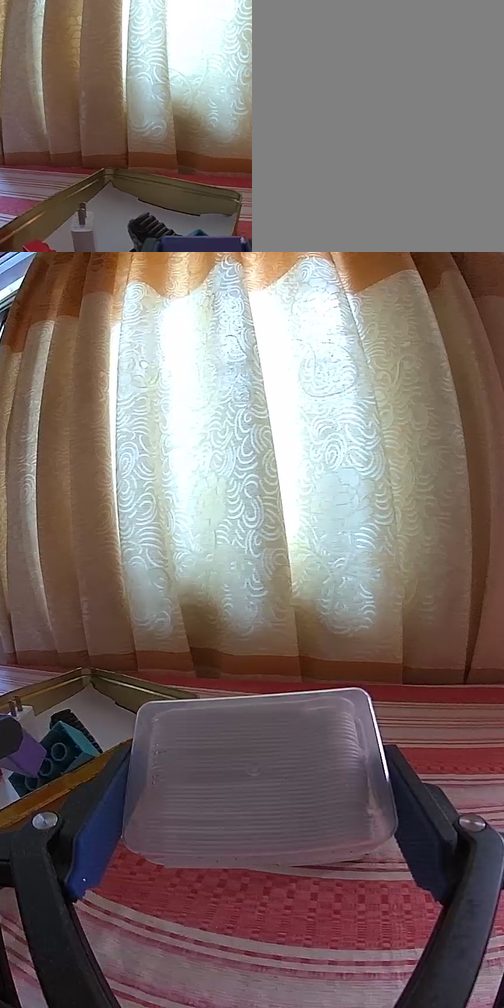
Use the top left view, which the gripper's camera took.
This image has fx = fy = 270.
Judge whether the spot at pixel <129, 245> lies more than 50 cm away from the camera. no
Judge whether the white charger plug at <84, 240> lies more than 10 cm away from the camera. yes
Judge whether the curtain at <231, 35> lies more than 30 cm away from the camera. yes
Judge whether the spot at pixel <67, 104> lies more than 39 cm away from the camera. yes
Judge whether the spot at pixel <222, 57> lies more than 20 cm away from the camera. yes
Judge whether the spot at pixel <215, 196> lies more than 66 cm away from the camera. no
